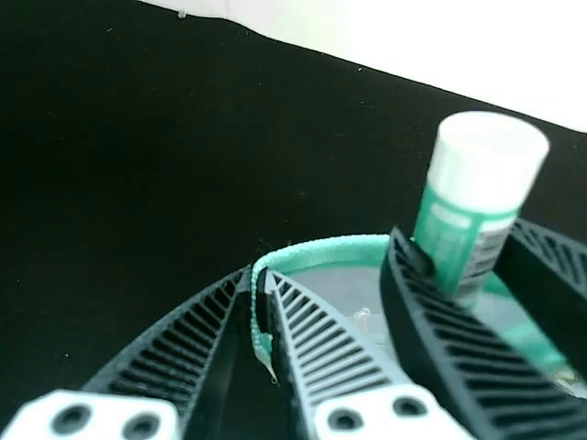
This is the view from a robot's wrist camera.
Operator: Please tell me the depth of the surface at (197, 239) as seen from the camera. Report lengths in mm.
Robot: ~288 mm
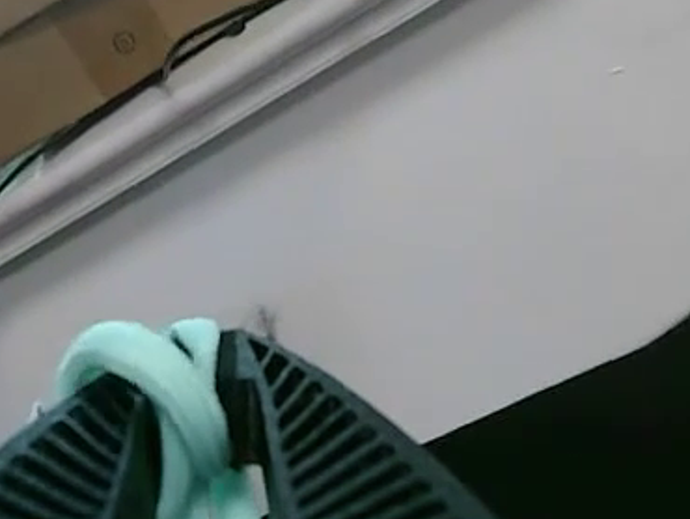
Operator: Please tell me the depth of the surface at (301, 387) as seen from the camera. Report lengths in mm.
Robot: ~117 mm
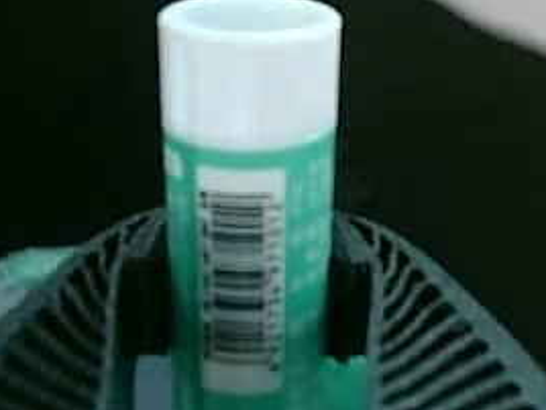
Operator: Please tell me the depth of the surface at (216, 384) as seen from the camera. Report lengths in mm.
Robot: ~126 mm
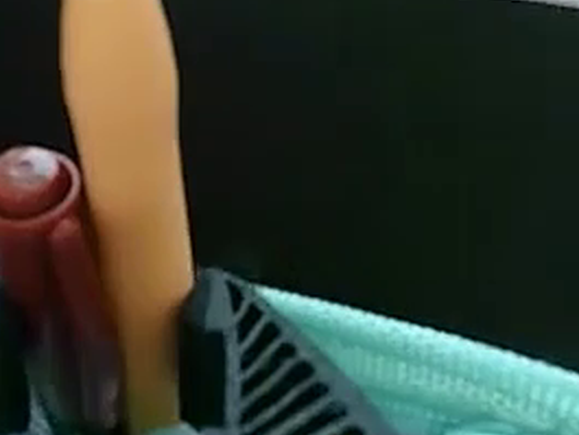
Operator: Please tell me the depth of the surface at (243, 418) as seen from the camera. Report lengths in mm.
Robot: ~109 mm
